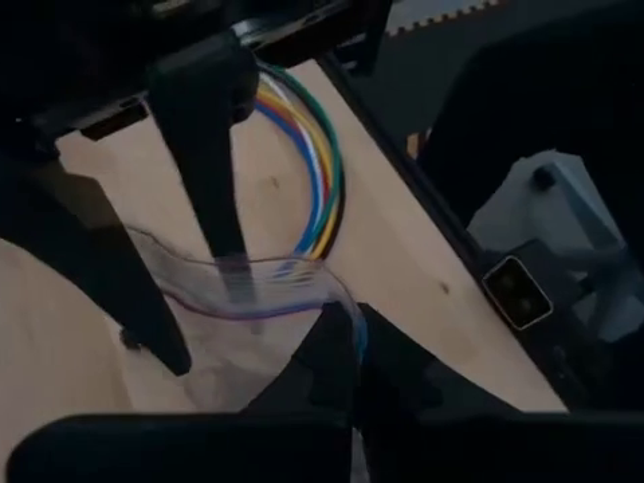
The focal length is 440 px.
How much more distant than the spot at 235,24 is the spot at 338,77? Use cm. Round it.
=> 29 cm
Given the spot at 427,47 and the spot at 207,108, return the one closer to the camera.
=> the spot at 207,108
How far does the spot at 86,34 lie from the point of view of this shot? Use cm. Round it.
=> 10 cm
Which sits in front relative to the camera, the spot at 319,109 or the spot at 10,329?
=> the spot at 10,329
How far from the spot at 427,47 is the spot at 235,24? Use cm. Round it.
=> 159 cm
